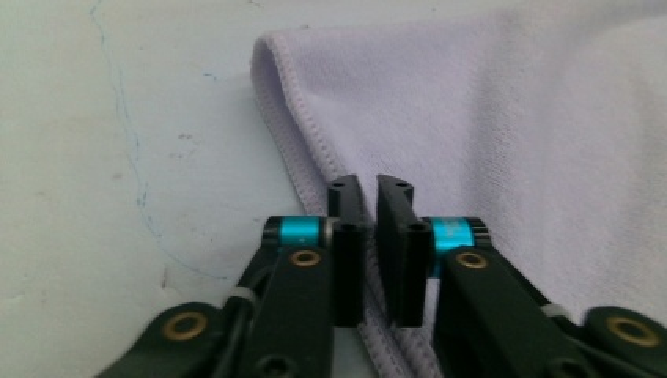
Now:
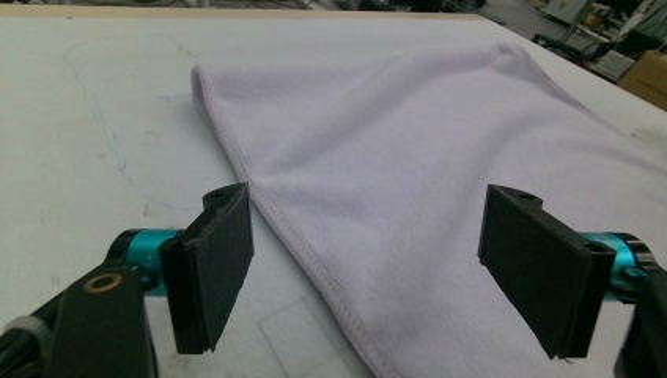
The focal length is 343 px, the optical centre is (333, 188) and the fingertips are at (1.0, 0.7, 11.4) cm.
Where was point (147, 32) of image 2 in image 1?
out of view
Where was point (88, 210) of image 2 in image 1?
[87, 275]
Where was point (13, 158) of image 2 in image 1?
[3, 180]
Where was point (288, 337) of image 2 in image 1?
out of view
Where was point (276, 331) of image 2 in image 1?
out of view
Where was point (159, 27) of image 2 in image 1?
out of view
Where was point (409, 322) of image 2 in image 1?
out of view
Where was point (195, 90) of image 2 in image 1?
[265, 75]
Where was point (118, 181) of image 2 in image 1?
[133, 224]
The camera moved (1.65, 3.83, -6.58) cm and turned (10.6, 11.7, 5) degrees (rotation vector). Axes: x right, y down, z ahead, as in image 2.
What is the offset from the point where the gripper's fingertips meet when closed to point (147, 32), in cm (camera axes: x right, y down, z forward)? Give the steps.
Match in image 1: out of view, so can't triangulate
Estimated depth ≈ 25.6 cm
Right of the camera ≈ -14.1 cm
Down from the camera ≈ -11.8 cm
From the fingertips = (right, down, depth) - fingertips = (-14.1, -11.8, 25.6) - (1.0, 0.7, 11.4) = (-15.1, -12.5, 14.2) cm
Between the fingers? no
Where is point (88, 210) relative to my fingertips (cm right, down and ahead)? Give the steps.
Match in image 1: (87, 275)
Lens distortion: small
With the camera's turn undone = (87, 275) rotated by (-10.6, -11.7, -5) degrees = (-54, 406)
Shift in y = 406 - 210 = 196 px
Pixels from centre = 406 - 188 = 218 px
Depth = (focal length · move down - pixels from centre · move ahead) / shift = (343 · 3.83 - 218 · (-6.58)) / 196 = (1313.69 - (-1434.44)) / 196 = 2748.13 / 196 = 14.0 cm
Right of the camera = (x - centre x) · depth / focal length = (88 - 333) · 14.0 / 343 = -10.0 cm
Down from the camera = (y - centre y) · depth / focal length = (210 - 188) · 14.0 / 343 = 0.9 cm
From the fingertips = (right, down, depth) - fingertips = (-10.0, 0.9, 14.0) - (1.0, 0.7, 11.4) = (-11.0, 0.2, 2.6) cm
Between the fingers? no
